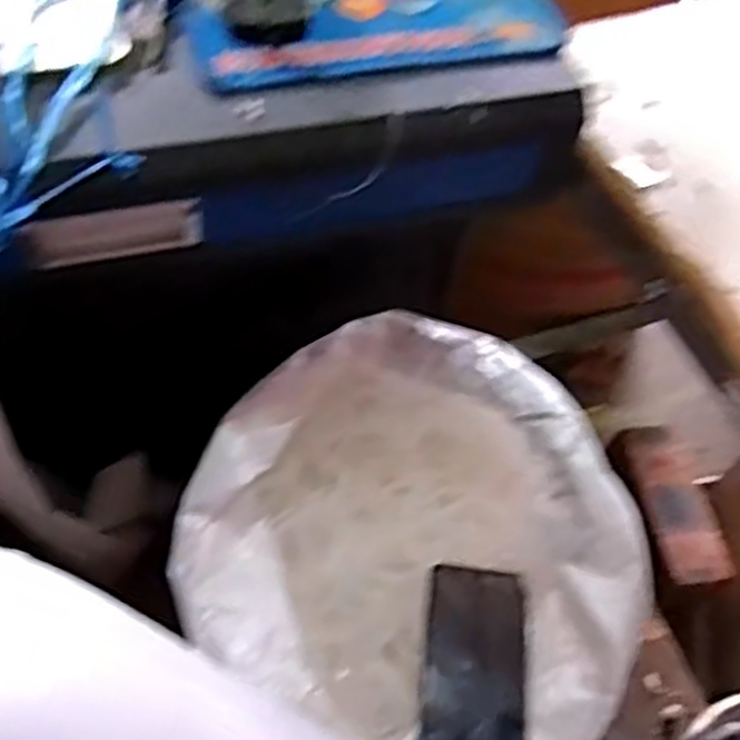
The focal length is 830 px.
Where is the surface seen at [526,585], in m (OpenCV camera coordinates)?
(0.131, 0.181, 0.699)

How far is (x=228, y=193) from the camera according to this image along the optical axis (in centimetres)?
51.9

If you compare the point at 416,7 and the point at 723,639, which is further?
the point at 723,639

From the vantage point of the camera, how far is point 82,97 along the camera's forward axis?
19.22 inches

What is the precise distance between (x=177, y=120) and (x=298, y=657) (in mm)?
399

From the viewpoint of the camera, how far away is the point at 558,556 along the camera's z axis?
0.680 meters

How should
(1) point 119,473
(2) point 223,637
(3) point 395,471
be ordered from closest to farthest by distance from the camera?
(2) point 223,637 → (3) point 395,471 → (1) point 119,473

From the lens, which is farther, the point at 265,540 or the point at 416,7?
the point at 265,540

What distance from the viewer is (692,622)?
1.161 metres

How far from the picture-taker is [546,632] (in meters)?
0.679

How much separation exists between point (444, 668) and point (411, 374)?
0.246m

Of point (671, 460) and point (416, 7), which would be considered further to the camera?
point (671, 460)

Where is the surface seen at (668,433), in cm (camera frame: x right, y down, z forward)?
(40.8, 8.8, 115.9)

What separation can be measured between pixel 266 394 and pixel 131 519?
0.400m

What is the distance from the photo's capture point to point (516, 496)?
755 mm

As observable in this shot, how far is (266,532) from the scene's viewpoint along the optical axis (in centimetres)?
68.5

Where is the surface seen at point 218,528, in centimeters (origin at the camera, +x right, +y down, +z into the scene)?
(-12.3, 12.8, 66.4)

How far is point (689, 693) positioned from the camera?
995mm

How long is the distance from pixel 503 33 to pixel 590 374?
2.582 ft

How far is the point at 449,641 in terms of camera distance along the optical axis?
68.2cm

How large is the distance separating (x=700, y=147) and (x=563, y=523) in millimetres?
313

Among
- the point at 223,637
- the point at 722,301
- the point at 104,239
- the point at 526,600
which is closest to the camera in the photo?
the point at 104,239

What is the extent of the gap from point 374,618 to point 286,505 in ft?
0.399
